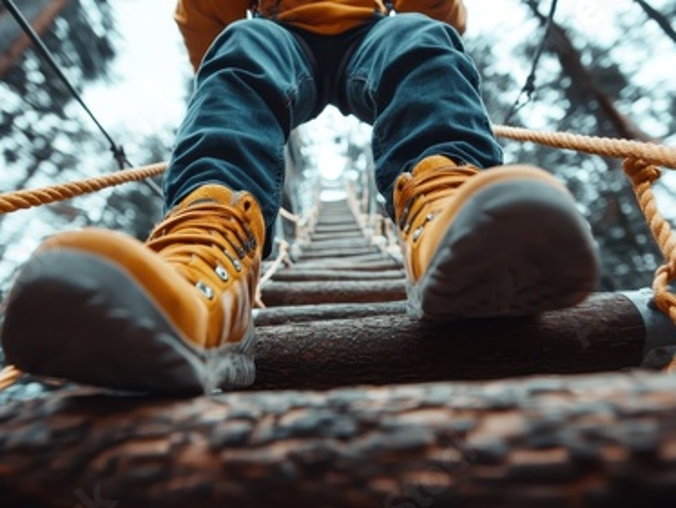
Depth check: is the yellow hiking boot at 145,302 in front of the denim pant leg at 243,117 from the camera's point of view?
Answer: Yes
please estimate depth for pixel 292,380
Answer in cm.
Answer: Approx. 92.3 centimetres
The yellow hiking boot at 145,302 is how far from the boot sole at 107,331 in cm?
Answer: Approx. 4.0 centimetres
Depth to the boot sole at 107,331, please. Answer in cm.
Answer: Approx. 59.5 centimetres
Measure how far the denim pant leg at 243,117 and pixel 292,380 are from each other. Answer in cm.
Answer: Approx. 39.0 centimetres
